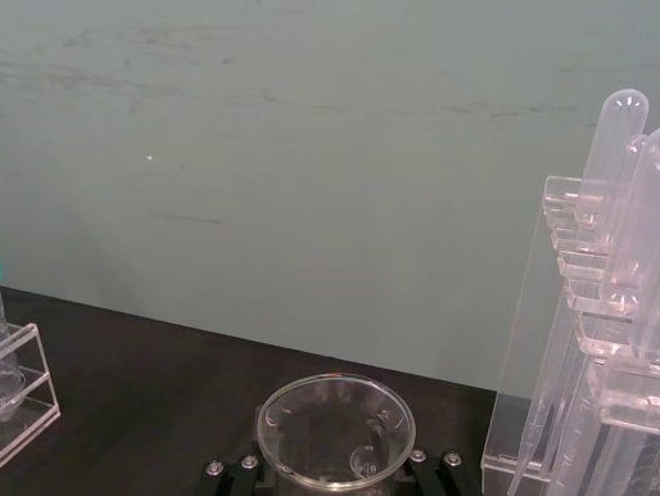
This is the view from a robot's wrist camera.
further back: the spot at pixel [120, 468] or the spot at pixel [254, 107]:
the spot at pixel [254, 107]
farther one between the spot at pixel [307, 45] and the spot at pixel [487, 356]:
the spot at pixel [487, 356]
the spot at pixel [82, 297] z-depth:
88.0 centimetres
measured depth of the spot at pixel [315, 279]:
73.8 centimetres
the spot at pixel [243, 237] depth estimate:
73.7 centimetres
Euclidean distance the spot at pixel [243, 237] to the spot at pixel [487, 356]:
38.7 centimetres
